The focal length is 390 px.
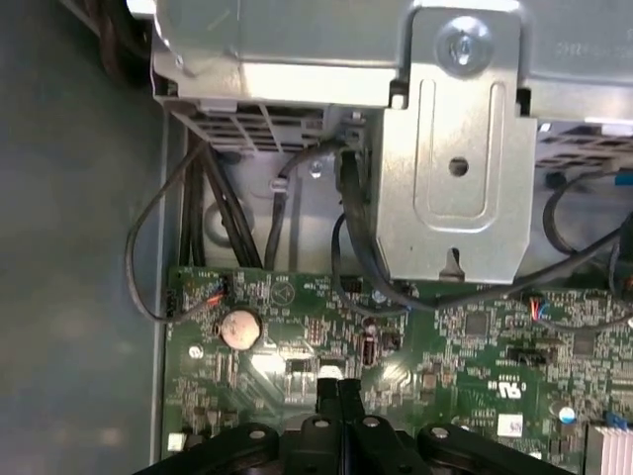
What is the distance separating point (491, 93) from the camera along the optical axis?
0.395 feet

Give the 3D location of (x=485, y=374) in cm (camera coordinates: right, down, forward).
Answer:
(9.0, 7.0, 20.6)

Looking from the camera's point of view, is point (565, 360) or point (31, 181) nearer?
point (31, 181)

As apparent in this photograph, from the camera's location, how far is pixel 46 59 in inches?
4.28

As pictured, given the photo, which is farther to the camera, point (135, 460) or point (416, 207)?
point (135, 460)

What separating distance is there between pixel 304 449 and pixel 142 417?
0.419 ft

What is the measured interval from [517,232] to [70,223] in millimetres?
140

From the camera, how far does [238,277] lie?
0.672 ft

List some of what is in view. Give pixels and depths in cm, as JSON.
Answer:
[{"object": "metal drive cage", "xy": [451, 147], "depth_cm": 12.1}, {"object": "coin battery", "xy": [237, 327], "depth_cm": 19.9}]

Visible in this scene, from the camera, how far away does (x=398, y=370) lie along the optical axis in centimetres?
20.6

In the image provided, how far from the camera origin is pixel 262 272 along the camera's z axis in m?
0.20

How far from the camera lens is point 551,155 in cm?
17.6

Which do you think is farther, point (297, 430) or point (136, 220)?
point (136, 220)

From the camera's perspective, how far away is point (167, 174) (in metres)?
0.19

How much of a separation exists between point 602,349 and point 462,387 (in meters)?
0.08

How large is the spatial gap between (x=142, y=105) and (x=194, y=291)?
0.09m

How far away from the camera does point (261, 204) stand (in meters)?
0.22

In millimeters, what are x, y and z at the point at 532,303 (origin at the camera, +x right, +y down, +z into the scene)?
(105, 29, 186)
